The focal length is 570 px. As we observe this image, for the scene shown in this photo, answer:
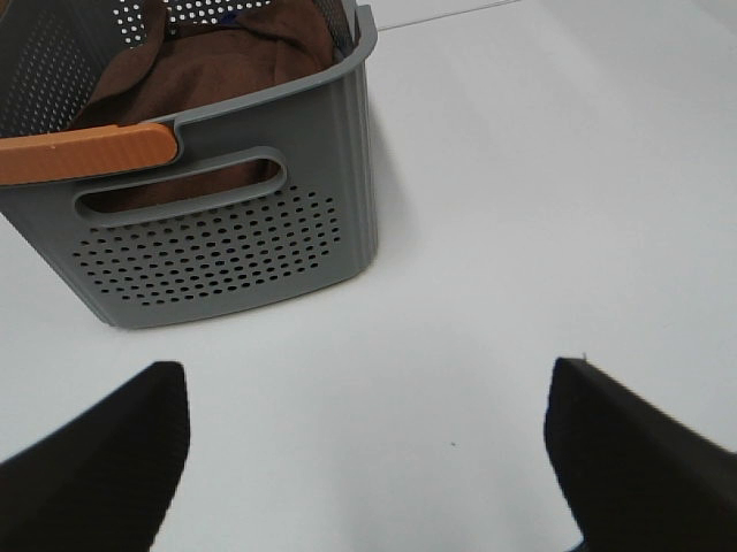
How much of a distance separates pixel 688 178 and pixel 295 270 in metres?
0.345

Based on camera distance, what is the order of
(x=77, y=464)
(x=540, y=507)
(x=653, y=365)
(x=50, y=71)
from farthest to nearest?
(x=50, y=71), (x=653, y=365), (x=540, y=507), (x=77, y=464)

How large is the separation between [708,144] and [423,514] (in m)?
0.414

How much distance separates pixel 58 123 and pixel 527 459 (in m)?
0.452

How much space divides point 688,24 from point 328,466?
0.621 m

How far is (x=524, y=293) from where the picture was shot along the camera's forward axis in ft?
1.412

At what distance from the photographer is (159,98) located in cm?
43.5

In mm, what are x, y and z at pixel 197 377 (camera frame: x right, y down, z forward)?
(-121, 91, 409)

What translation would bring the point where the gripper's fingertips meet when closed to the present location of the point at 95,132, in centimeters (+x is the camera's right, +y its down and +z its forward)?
(-13.4, -9.0, 16.3)

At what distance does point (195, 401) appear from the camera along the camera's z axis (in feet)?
1.301

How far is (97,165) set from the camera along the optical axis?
292mm

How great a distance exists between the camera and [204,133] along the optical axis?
0.298 m

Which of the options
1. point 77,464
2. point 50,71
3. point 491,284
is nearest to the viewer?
point 77,464

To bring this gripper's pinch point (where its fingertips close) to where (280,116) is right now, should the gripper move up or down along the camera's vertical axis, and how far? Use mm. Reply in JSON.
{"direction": "up", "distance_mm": 104}

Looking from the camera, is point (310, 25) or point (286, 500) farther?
point (310, 25)

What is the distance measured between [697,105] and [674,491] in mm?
579

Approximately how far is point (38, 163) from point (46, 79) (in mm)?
244

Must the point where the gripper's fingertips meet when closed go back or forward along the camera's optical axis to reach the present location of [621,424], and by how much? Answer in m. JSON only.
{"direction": "back", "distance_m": 0.029}

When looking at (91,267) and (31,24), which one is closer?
(91,267)

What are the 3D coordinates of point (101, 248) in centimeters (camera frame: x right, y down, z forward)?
(-16.4, -0.1, 35.5)

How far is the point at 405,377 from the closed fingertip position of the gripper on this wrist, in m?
0.280

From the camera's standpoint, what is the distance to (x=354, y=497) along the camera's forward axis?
0.347 meters

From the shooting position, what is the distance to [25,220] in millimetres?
333

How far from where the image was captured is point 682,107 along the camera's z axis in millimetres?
554

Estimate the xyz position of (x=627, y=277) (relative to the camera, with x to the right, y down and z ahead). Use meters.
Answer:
(0.196, 0.020, 0.431)

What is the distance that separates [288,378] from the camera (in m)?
0.402
